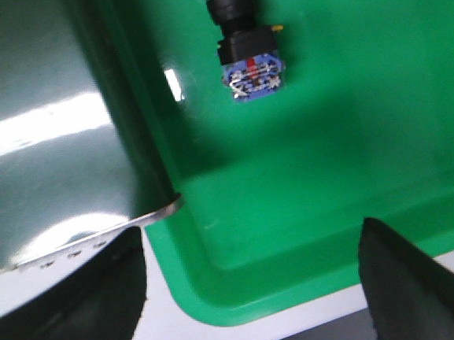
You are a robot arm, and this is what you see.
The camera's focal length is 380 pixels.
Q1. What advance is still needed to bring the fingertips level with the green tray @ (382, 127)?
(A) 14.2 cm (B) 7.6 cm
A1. (A)

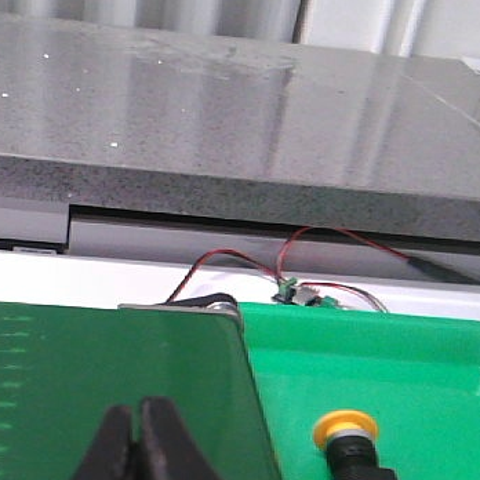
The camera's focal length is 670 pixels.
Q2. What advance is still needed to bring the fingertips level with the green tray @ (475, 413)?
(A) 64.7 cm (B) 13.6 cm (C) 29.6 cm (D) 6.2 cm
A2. (C)

